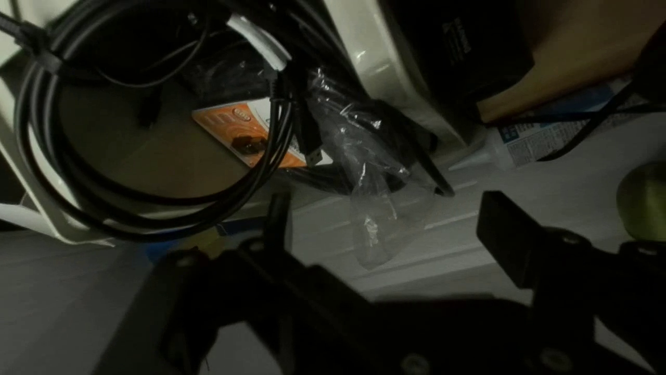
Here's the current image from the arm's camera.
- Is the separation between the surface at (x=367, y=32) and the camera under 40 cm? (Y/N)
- Y
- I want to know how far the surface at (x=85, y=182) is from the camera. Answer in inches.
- About 9.1 in
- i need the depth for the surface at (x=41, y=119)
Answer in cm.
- About 19.6 cm
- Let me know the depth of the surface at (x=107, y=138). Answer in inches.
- About 10.1 in
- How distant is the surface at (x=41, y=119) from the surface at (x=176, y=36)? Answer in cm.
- About 9.2 cm
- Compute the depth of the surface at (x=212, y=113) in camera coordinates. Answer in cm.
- About 32.1 cm
